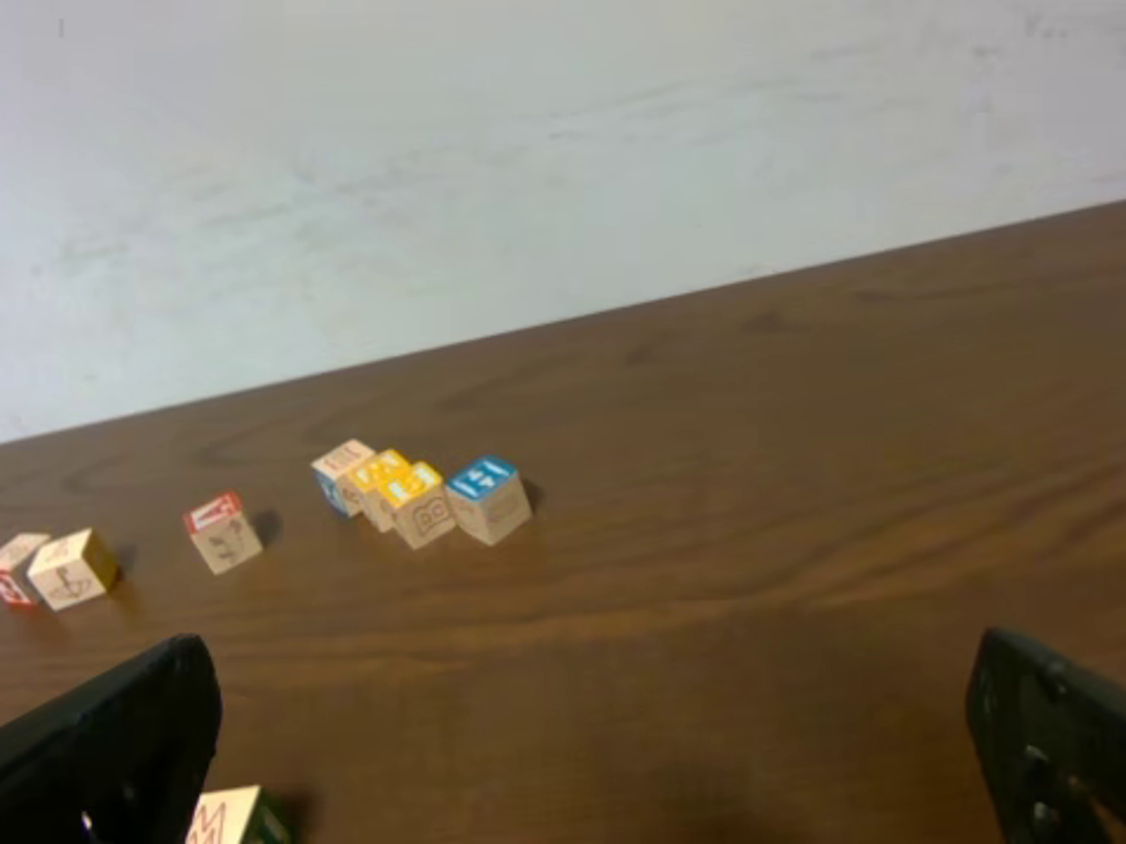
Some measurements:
Is the breadth of the numeral block seen at (486, 502) smaller than 0.6 inches? Return a boolean.
false
